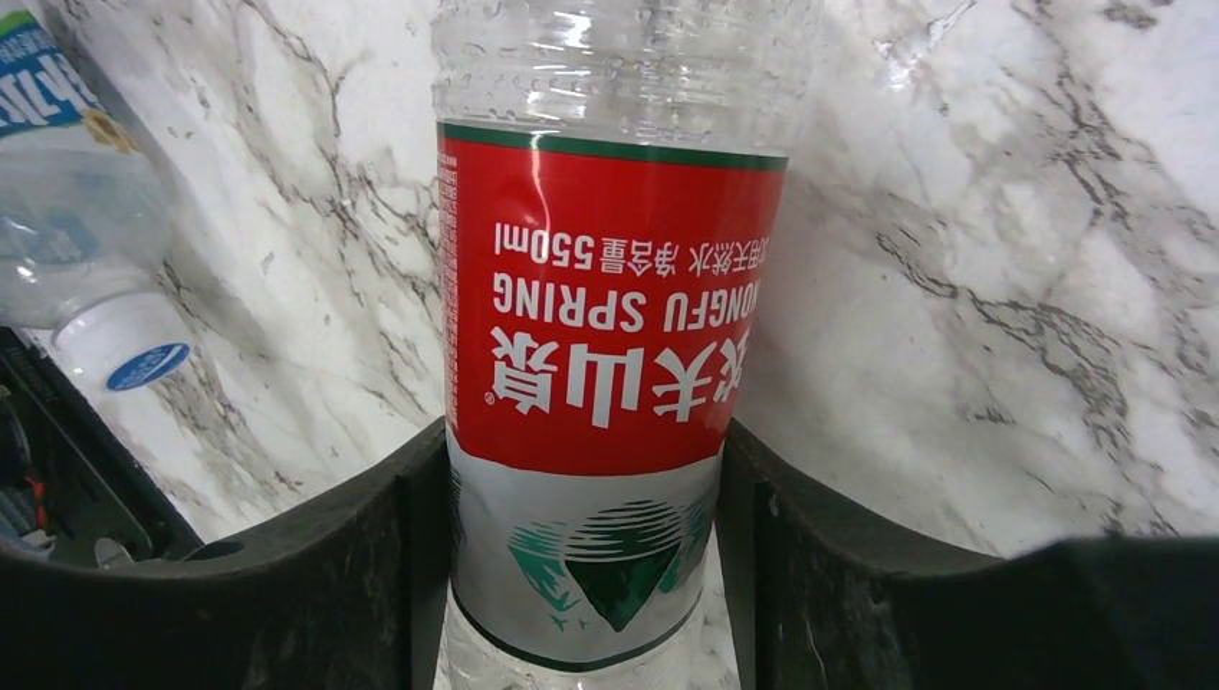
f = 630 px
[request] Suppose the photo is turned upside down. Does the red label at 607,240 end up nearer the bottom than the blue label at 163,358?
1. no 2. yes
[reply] 2. yes
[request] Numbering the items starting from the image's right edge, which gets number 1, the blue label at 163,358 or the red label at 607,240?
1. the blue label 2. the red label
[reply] 2. the red label
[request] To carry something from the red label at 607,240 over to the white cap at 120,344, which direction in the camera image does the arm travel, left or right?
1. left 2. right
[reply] 1. left
